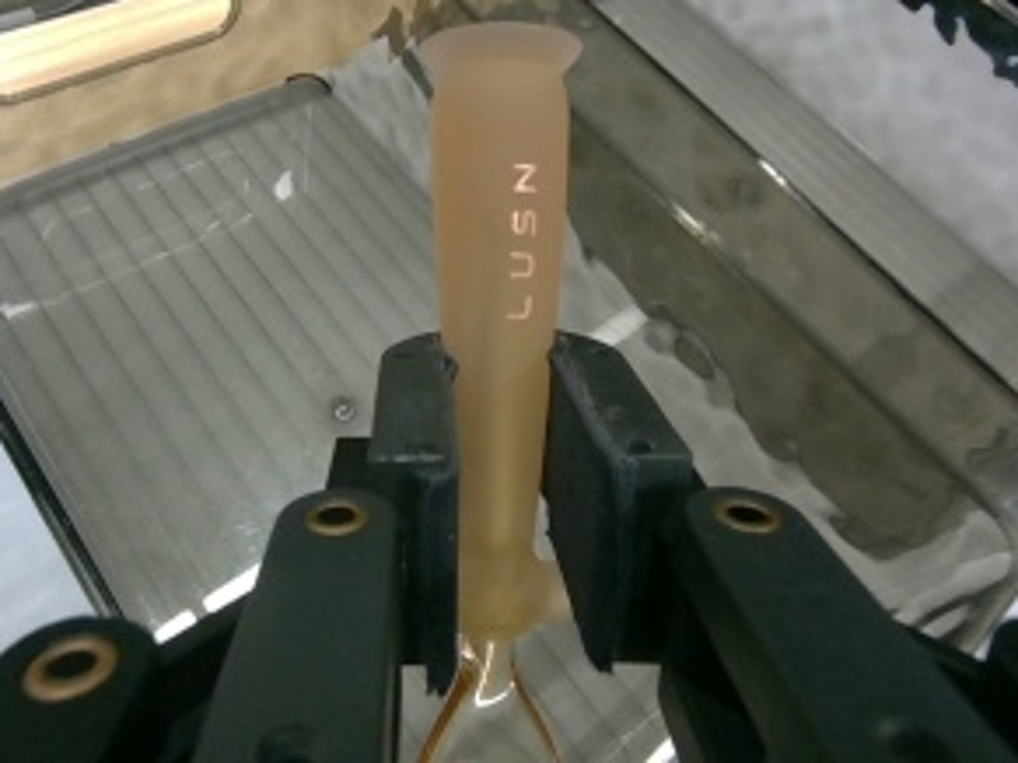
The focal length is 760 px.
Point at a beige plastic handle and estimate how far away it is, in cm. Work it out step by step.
Location: (498, 61)
Endpoints: (502, 26), (502, 635)
Size in pixels = 635 - 26 = 609 px
Physical size ~ 7.3 cm
Depth = focal length * physical size / size in pixels = 760 * 7.3 / 609 = 9.1 cm
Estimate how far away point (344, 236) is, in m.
0.258
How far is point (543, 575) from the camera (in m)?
0.092
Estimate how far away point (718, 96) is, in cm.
33.6
